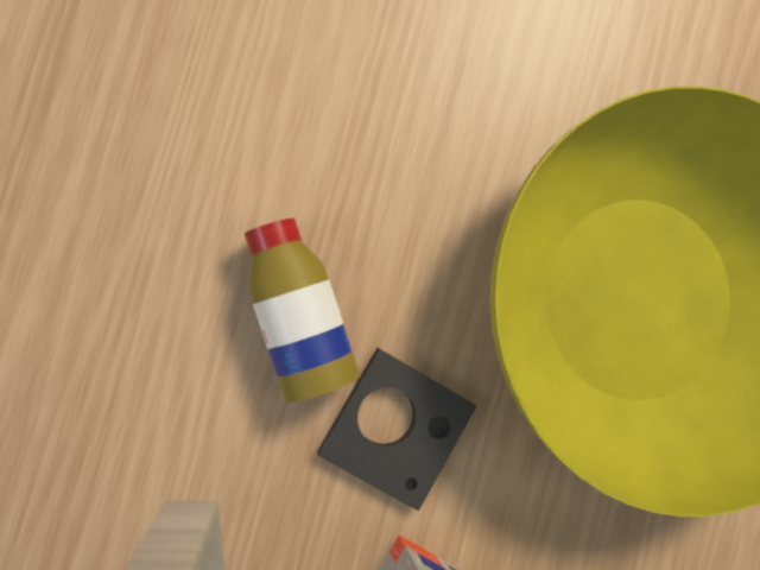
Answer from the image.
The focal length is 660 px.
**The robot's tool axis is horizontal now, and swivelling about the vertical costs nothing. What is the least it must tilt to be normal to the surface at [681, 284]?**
90 degrees

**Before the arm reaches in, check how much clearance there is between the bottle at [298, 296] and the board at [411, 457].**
7 mm

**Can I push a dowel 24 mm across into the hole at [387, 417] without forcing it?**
yep

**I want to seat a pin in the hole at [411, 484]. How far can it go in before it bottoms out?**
5 mm

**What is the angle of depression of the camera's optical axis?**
80 degrees

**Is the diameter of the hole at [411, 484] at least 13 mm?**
nope

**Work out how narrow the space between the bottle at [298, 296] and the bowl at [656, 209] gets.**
78 mm

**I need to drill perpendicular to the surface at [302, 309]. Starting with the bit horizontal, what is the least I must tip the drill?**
85 degrees

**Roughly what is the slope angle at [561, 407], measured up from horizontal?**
35 degrees

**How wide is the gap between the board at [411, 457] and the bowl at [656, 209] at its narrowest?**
34 mm

